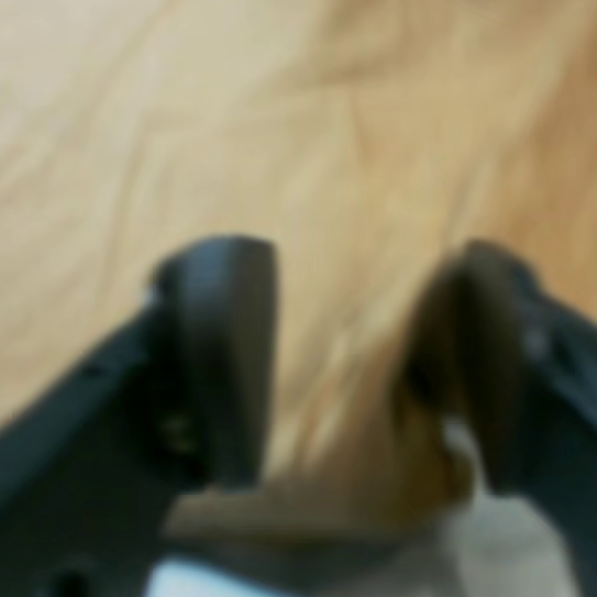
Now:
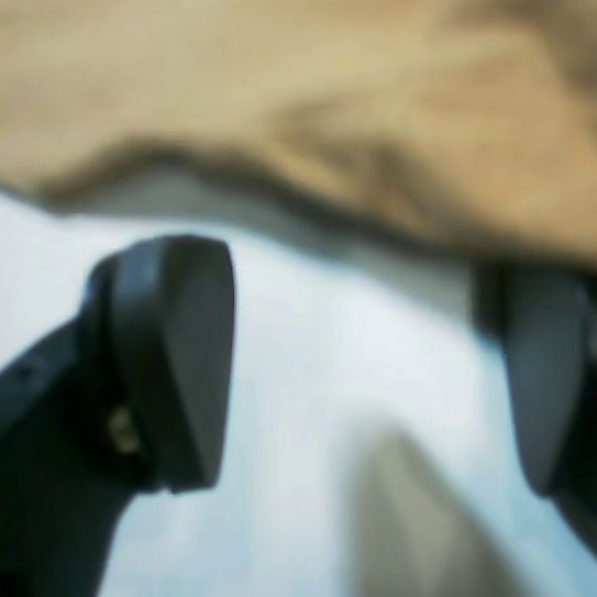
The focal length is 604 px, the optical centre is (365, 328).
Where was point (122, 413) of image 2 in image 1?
on the gripper
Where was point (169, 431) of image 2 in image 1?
on the gripper
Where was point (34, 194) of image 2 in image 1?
hidden
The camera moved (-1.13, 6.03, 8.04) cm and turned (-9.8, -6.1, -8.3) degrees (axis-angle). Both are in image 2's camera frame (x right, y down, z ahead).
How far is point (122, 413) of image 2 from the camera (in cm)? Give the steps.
In image 1: it moves with the camera, so can't triangulate
Depth by eye ≈ 8.2 cm
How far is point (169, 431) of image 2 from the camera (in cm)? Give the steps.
In image 1: it moves with the camera, so can't triangulate
Depth by eye ≈ 8.5 cm
